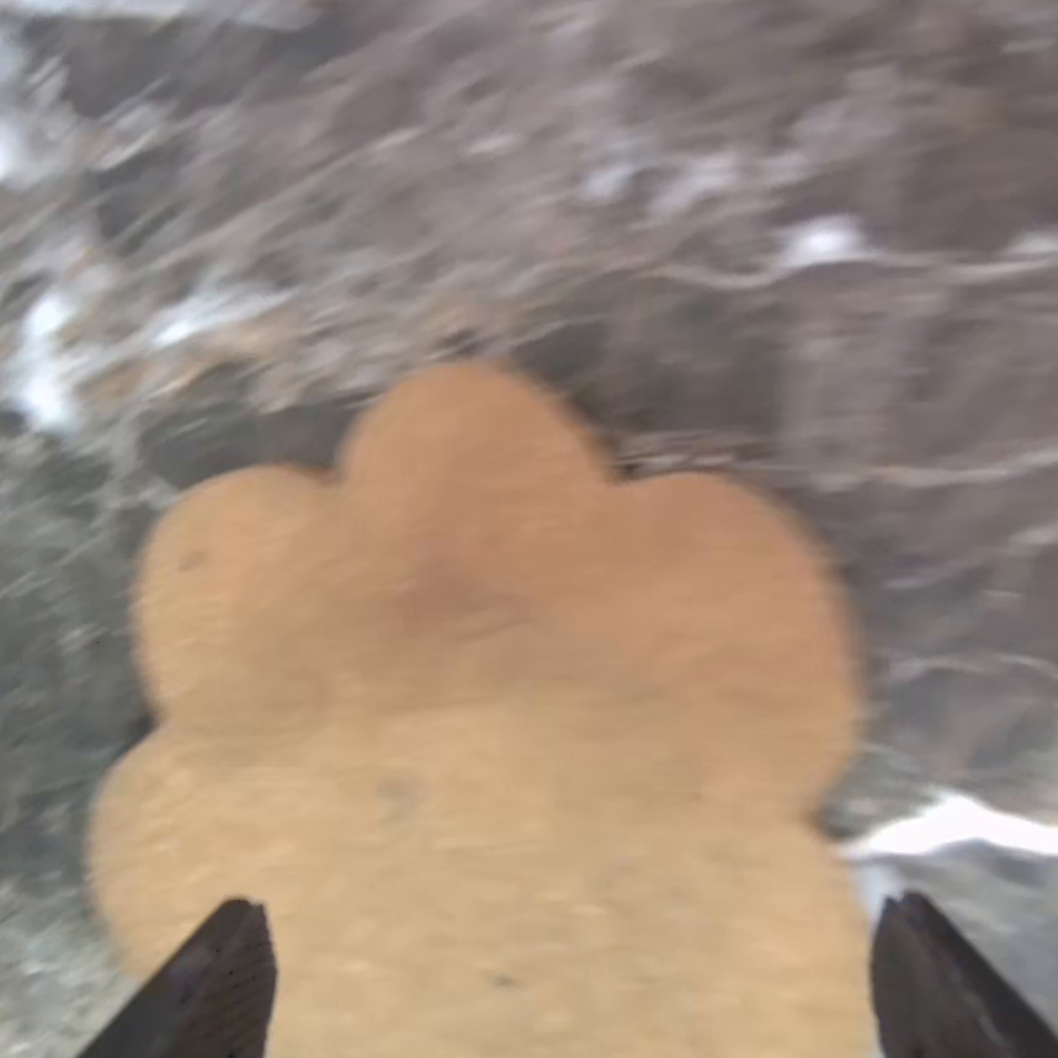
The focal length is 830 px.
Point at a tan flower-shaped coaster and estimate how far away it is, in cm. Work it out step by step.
Pixel: (504, 694)
Opposite edges: (98, 806), (833, 774)
Apparent size = √((833 - 98)² + (806 - 774)²) = 736 px
True size ≈ 11.3 cm
Distance from the camera = focal length · true size / apparent size = 830 · 11.3 / 736 = 12.7 cm
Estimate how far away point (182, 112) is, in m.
0.123
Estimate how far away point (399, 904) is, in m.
0.124
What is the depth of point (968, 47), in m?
0.121
